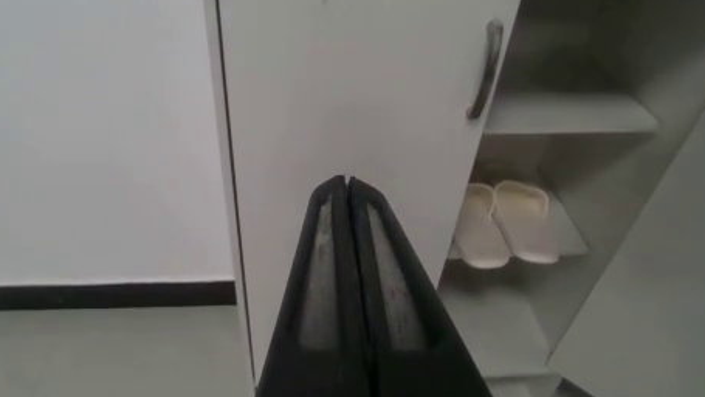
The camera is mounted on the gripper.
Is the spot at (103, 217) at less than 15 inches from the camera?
no
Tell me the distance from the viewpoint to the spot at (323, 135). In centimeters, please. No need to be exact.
44 centimeters
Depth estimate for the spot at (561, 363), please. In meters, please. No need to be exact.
0.75 meters
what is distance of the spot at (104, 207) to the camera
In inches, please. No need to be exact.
30 inches
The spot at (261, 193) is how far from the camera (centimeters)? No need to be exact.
47 centimeters
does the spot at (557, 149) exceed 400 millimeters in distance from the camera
yes
